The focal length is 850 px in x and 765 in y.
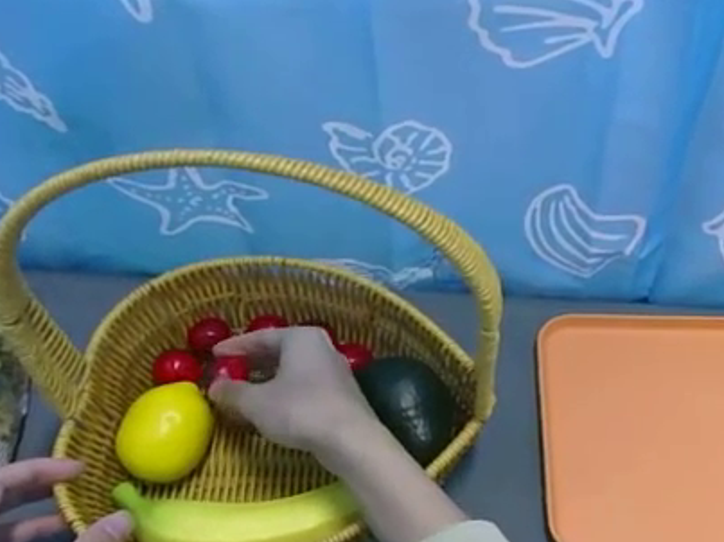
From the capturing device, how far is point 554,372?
2.011 feet

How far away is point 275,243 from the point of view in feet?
2.305

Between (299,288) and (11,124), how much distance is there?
22.1 cm

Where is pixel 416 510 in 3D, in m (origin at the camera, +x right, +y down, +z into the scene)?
(0.027, 0.135, 0.423)

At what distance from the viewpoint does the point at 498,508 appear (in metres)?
0.553

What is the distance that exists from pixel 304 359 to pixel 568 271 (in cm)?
23.9

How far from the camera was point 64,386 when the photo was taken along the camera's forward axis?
0.536 metres

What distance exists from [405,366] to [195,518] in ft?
0.551

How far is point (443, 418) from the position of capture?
550 mm

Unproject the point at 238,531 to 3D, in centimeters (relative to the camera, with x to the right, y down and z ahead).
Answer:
(-7.5, 17.6, 52.5)

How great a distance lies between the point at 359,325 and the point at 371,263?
0.078m

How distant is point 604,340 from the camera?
0.620 m

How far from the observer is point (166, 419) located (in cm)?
56.4

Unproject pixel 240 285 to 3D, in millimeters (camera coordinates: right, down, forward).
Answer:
(-87, 13, 651)

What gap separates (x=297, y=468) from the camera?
568mm

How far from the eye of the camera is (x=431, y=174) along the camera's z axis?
1.990ft
